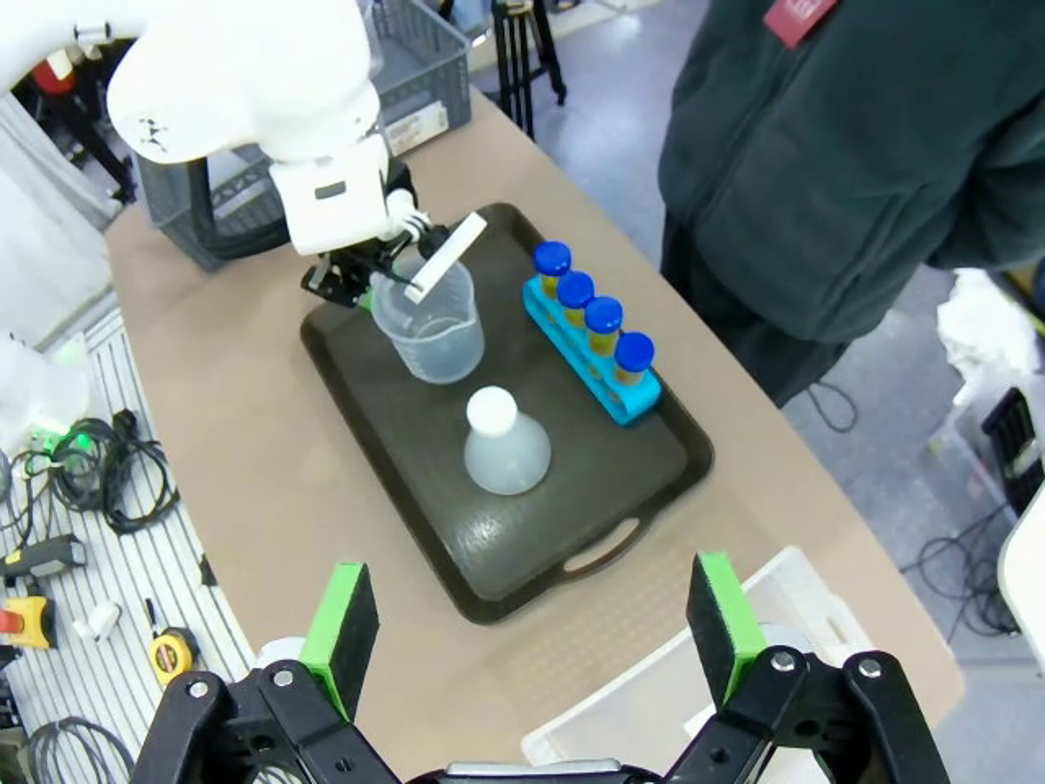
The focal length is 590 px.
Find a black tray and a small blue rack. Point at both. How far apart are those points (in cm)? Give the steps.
Black tray: at (498, 551), depth ≈ 55.5 cm
Small blue rack: at (626, 404), depth ≈ 54.4 cm
Gap across the image ≈ 18.4 cm
Depth gap = 55.5 - 54.4 = 1.1 cm
Total distance = sqrt(gap across the image^2 + depth gap^2) = sqrt(18.4^2 + 1.1^2) = 18.4 cm
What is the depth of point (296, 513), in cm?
58.4
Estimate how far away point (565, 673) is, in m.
0.514
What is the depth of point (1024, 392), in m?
1.201
